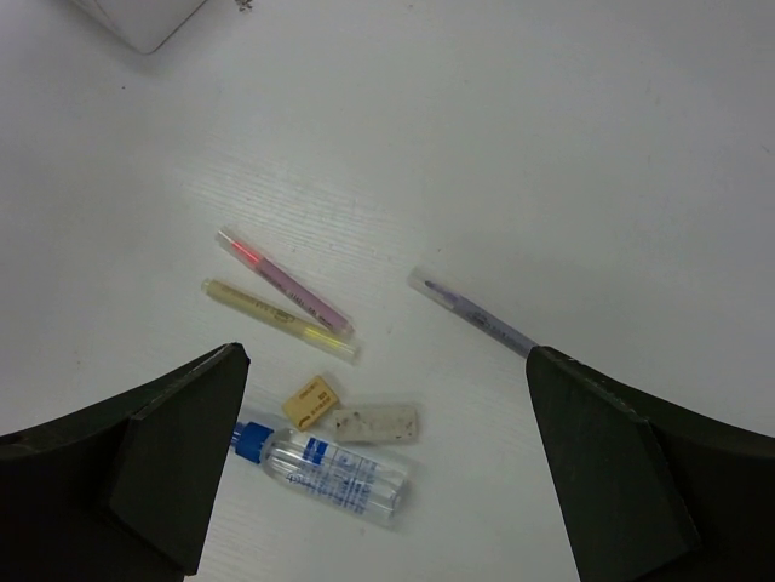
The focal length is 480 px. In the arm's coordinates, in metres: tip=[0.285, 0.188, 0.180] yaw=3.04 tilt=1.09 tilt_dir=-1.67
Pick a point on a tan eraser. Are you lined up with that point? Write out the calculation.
Tan eraser: pixel (311, 398)
Spot straight below the gripper: (389, 382)
Error right in the picture ≈ -0.050 m
Error up in the picture ≈ -0.010 m
Picture right, in the arm's axes = (cos(yaw), sin(yaw)) = (cos(3.04), sin(3.04)) = (-0.995, 0.101)
Picture up, in the arm's axes = (-sin(yaw), cos(yaw)) = (-0.101, -0.995)
Move = error right * picture right + error up * picture up = -0.050 * (-0.995, 0.101) + (-0.010) * (-0.101, -0.995) = (0.051, 0.005) m
Goal = tip + move = (0.285, 0.188) + (0.051, 0.005) = (0.336, 0.193) m
Distance to move = sqrt(0.051^2 + 0.005^2) = 0.051 m
Lined up (within 0.02 m)? 0.051 >= 0.02, so no
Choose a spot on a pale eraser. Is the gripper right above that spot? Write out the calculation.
Pale eraser: pixel (378, 422)
Spot straight below the gripper: (389, 382)
Error right in the picture ≈ -0.007 m
Error up in the picture ≈ -0.026 m
Picture right, in the arm's axes = (cos(yaw), sin(yaw)) = (cos(3.04), sin(3.04)) = (-0.995, 0.101)
Picture up, in the arm's axes = (-sin(yaw), cos(yaw)) = (-0.101, -0.995)
Move = error right * picture right + error up * picture up = -0.007 * (-0.995, 0.101) + (-0.026) * (-0.101, -0.995) = (0.010, 0.025) m
Goal = tip + move = (0.285, 0.188) + (0.010, 0.025) = (0.295, 0.213) m
Distance to move = sqrt(0.010^2 + 0.025^2) = 0.027 m
Lined up (within 0.02 m)? 0.027 >= 0.02, so no
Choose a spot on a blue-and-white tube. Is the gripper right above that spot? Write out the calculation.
Blue-and-white tube: pixel (328, 466)
Spot straight below the gripper: (389, 382)
Error right in the picture ≈ -0.038 m
Error up in the picture ≈ -0.052 m
Picture right, in the arm's axes = (cos(yaw), sin(yaw)) = (cos(3.04), sin(3.04)) = (-0.995, 0.101)
Picture up, in the arm's axes = (-sin(yaw), cos(yaw)) = (-0.101, -0.995)
Move = error right * picture right + error up * picture up = -0.038 * (-0.995, 0.101) + (-0.052) * (-0.101, -0.995) = (0.043, 0.048) m
Goal = tip + move = (0.285, 0.188) + (0.043, 0.048) = (0.328, 0.236) m
Distance to move = sqrt(0.043^2 + 0.048^2) = 0.064 m
Lined up (within 0.02 m)? 0.064 >= 0.02, so no
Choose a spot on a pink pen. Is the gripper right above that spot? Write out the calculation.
Pink pen: pixel (285, 283)
Spot straight below the gripper: (389, 382)
Error right in the picture ≈ -0.072 m
Error up in the picture ≈ 0.068 m
Picture right, in the arm's axes = (cos(yaw), sin(yaw)) = (cos(3.04), sin(3.04)) = (-0.995, 0.101)
Picture up, in the arm's axes = (-sin(yaw), cos(yaw)) = (-0.101, -0.995)
Move = error right * picture right + error up * picture up = -0.072 * (-0.995, 0.101) + 0.068 * (-0.101, -0.995) = (0.065, -0.075) m
Goal = tip + move = (0.285, 0.188) + (0.065, -0.075) = (0.350, 0.113) m
Distance to move = sqrt(0.065^2 + (-0.075)^2) = 0.099 m
Lined up (within 0.02 m)? 0.099 >= 0.02, so no
